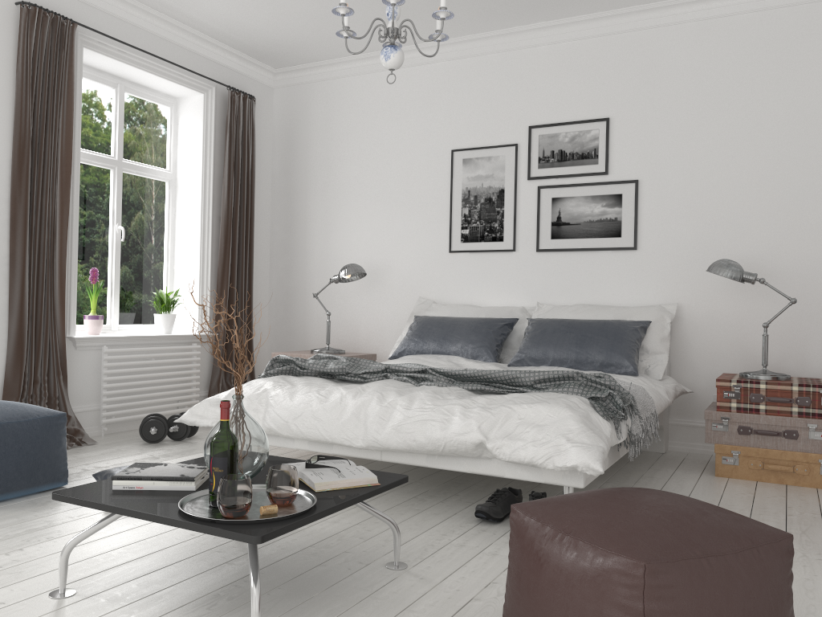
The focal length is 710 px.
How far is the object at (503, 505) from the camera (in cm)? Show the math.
Opposite edges: (474, 514), (546, 495)
Actual size ~ 32.1 cm
Apparent size = sqrt((546 - 474)**2 + (514 - 495)**2) = 74 px
Distance from the camera = focal length * actual size / apparent size = 710 * 32.1 / 74 = 308.0 cm
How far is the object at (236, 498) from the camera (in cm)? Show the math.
Opposite edges: (234, 473), (234, 518)
Actual size ~ 12.5 cm
Apparent size = 518 - 473 = 45 px
Distance from the camera = focal length * actual size / apparent size = 710 * 12.5 / 45 = 197.2 cm
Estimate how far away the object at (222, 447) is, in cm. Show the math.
Opposite edges: (229, 400), (213, 507)
Actual size ~ 31.3 cm
Apparent size = sqrt((229 - 213)**2 + (507 - 400)**2) = 108 px
Distance from the camera = focal length * actual size / apparent size = 710 * 31.3 / 108 = 205.8 cm
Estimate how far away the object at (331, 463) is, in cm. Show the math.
Opposite edges: (304, 461), (352, 461)
Actual size ~ 16.3 cm
Apparent size = 352 - 304 = 48 px
Distance from the camera = focal length * actual size / apparent size = 710 * 16.3 / 48 = 241.1 cm
